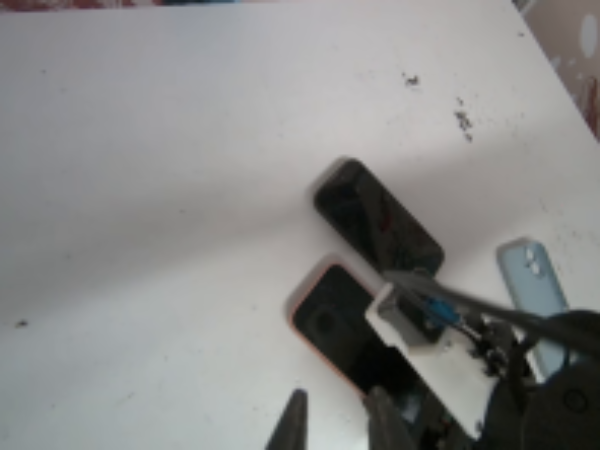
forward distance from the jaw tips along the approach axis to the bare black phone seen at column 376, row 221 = 8.6 inches
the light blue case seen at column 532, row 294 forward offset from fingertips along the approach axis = 8.9 inches
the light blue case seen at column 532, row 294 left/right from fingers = Right 9.8 inches
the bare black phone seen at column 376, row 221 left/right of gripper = Right
